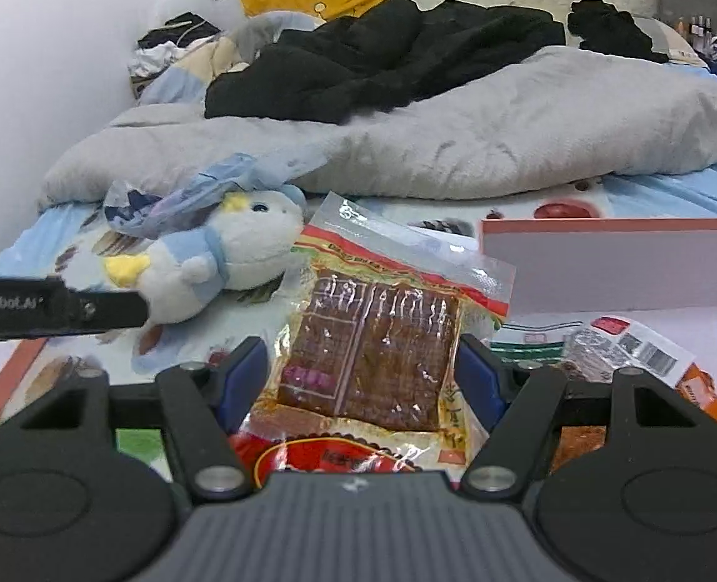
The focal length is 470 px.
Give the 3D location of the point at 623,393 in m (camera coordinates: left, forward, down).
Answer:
(-0.051, 0.078, 0.021)

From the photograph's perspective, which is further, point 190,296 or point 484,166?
point 484,166

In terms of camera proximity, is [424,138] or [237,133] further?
[237,133]

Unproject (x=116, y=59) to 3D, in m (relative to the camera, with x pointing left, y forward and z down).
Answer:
(1.010, 1.549, -0.929)

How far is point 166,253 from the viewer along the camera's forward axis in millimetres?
485

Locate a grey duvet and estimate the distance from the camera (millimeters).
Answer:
(476, 136), 664 millimeters

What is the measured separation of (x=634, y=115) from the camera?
57.0 cm

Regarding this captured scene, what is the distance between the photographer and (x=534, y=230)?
40.7 centimetres

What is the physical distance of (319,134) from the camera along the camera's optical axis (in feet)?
2.232

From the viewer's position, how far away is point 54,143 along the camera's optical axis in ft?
4.286

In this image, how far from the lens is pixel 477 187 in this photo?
61.8cm

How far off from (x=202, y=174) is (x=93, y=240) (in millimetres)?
315

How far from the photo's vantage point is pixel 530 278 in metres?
0.440

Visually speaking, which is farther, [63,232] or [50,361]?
[63,232]

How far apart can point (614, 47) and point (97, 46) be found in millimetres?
1854

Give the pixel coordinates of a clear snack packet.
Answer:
[382,348]

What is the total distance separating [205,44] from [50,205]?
826 mm

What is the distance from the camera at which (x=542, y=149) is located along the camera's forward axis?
594 millimetres

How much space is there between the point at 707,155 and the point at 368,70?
646 millimetres
